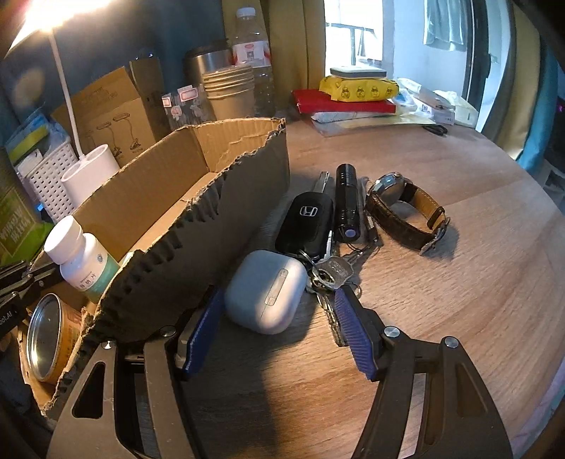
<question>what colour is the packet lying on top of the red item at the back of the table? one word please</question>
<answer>yellow</answer>
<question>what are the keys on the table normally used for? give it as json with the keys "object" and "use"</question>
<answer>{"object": "keys", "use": "opening and closing locks"}</answer>
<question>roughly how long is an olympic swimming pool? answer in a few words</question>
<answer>50 metres long</answer>
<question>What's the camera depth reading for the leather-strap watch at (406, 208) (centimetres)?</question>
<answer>18.1 cm</answer>
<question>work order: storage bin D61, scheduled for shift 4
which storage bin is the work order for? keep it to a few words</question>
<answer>storage bin D61</answer>
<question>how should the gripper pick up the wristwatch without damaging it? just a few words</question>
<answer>gently by the strap, avoiding the face</answer>
